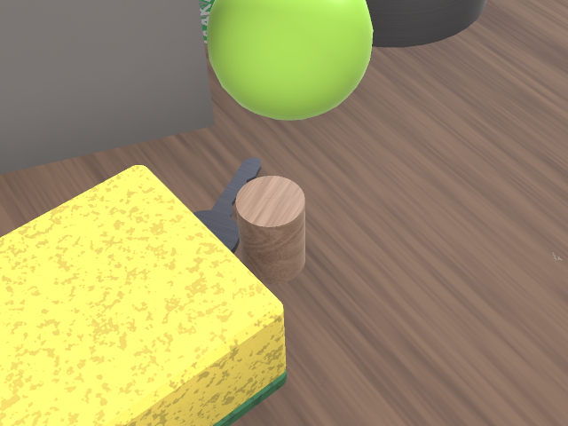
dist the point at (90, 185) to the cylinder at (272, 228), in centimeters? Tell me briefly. Roughly 9.0cm in a straight line.
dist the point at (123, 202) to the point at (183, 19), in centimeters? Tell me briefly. Roughly 7.8cm in a straight line.
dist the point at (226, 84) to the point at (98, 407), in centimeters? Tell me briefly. Roughly 14.3cm in a straight line.
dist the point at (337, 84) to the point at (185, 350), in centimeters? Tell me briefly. Roughly 12.7cm in a straight line.
